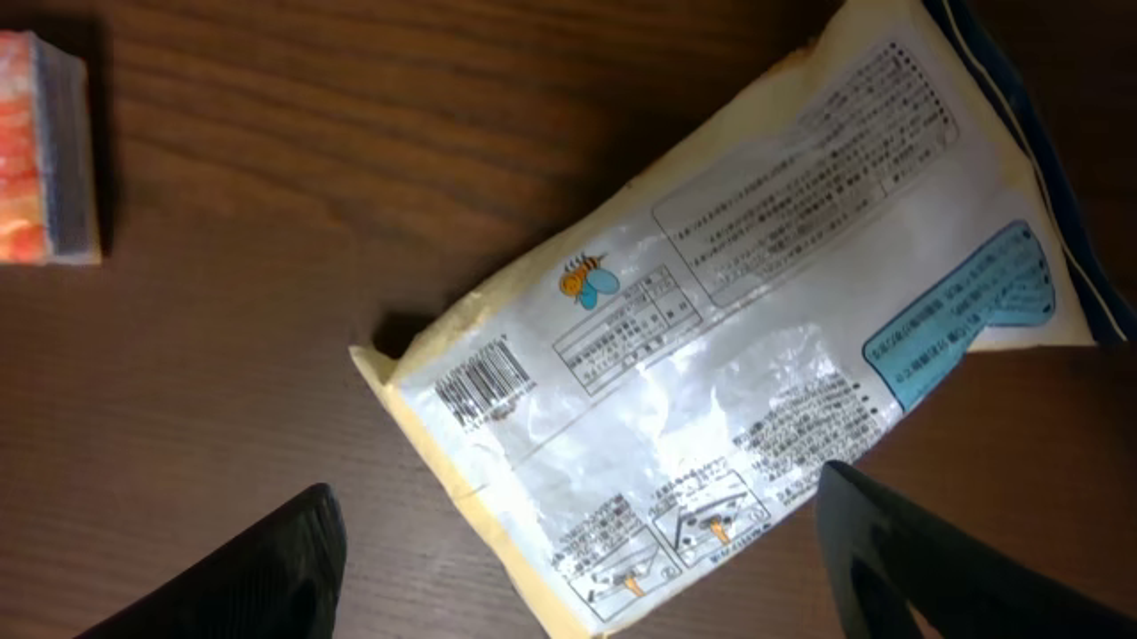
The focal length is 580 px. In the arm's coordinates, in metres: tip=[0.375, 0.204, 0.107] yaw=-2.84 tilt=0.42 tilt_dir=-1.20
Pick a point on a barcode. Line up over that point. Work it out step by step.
Barcode: at (480, 389)
Spot straight below the gripper: (572, 430)
Gap right in the image ≈ -0.027 m
Gap up in the image ≈ 0.012 m
Image right, in the arm's axes = (cos(yaw), sin(yaw)) = (cos(-2.84), sin(-2.84)) = (-0.955, -0.297)
Image up, in the arm's axes = (-sin(yaw), cos(yaw)) = (0.297, -0.955)
Move = gap right × image right + gap up × image up = -0.027 × (-0.955, -0.297) + 0.012 × (0.297, -0.955) = (0.029, -0.003) m
New position = tip + move = (0.375, 0.204) + (0.029, -0.003) = (0.404, 0.201) m
Distance to move = √(0.029² + (-0.003)²) = 0.029 m
Lined up before the move (within 0.02 m)? 0.029 ≥ 0.02, so no
